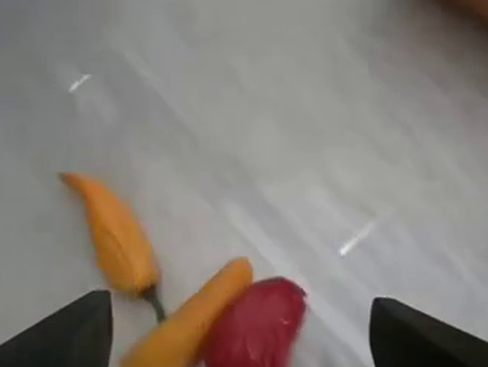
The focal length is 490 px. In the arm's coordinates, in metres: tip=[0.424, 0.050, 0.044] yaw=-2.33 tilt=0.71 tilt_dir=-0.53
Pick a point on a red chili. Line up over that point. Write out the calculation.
Red chili: pixel (253, 332)
Spot straight below the gripper: (259, 329)
Error right in the image ~ -0.002 m
Error up in the image ~ -0.001 m
Image right, in the arm's axes = (cos(yaw), sin(yaw)) = (cos(-2.33), sin(-2.33)) = (-0.688, -0.725)
Image up, in the arm's axes = (-sin(yaw), cos(yaw)) = (0.725, -0.688)
Move = error right * image right + error up * image up = -0.002 * (-0.688, -0.725) + (-0.001) * (0.725, -0.688) = (0.001, 0.002) m
Goal = tip + move = (0.424, 0.050) + (0.001, 0.002) = (0.425, 0.052) m
Distance to move = sqrt(0.001**2 + 0.002**2) = 0.002 m
Lined up already (within 0.02 m)? 0.002 < 0.02, so yes
